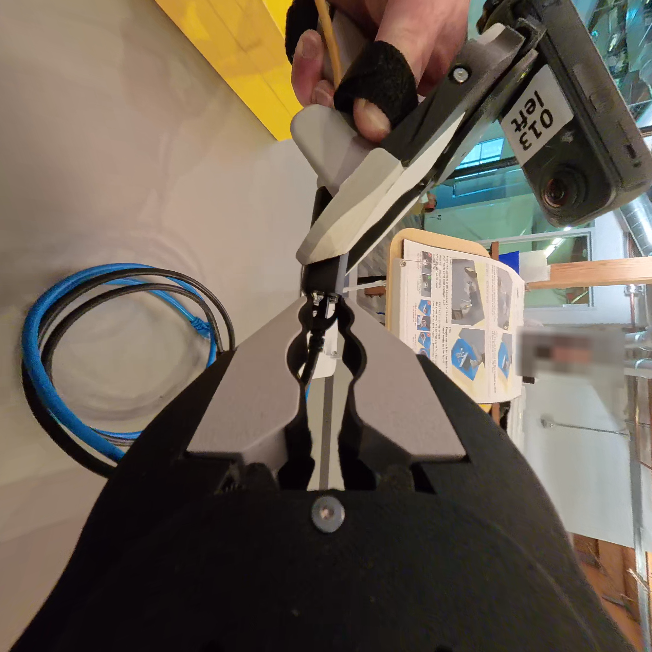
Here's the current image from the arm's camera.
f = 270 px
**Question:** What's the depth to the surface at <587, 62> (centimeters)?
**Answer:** 12.7 centimeters

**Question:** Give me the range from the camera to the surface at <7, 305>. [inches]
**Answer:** 6.9 inches

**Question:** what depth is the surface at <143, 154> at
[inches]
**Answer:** 9.8 inches

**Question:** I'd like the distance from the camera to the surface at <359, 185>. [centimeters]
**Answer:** 11.1 centimeters

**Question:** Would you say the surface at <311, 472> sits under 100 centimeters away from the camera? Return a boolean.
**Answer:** true

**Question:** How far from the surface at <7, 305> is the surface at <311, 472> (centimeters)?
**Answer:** 48.4 centimeters

